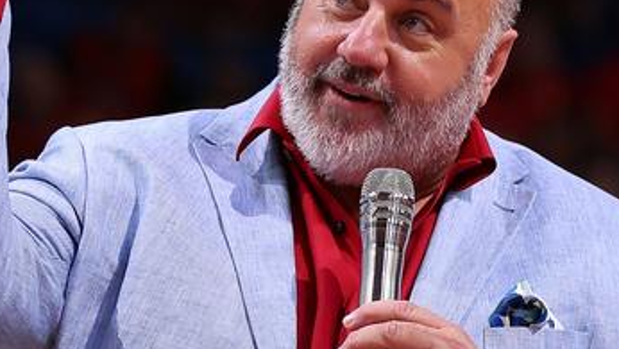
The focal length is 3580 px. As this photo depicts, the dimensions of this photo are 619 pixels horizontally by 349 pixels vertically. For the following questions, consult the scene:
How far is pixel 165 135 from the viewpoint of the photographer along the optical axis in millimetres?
5114

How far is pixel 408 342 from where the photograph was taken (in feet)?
14.3

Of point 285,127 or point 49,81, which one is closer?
point 285,127

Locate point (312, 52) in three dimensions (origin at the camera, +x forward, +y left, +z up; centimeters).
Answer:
(515, 0, 17)

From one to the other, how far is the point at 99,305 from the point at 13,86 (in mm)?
11316

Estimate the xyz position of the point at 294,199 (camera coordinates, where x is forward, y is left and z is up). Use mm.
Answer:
(5240, 22, -37)

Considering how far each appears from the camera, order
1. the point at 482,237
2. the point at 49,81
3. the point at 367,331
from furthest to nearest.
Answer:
the point at 49,81 → the point at 482,237 → the point at 367,331

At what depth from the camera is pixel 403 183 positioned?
15.6ft

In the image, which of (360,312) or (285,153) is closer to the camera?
(360,312)

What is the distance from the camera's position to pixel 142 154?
500 centimetres

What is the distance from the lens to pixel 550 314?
16.1 ft

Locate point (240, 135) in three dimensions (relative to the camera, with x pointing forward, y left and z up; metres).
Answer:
(5.24, 0.10, 0.06)

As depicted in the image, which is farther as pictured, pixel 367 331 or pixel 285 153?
pixel 285 153

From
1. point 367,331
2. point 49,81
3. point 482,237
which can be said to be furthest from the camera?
point 49,81

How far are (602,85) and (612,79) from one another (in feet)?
0.18

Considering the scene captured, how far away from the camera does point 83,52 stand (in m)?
16.7

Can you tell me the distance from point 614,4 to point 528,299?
1267 cm

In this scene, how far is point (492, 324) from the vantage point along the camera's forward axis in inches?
192

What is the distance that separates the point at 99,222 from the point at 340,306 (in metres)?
0.36

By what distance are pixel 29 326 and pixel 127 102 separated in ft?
38.5

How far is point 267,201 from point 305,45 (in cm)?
27

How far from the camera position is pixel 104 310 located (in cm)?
473

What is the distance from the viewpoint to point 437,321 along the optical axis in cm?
445
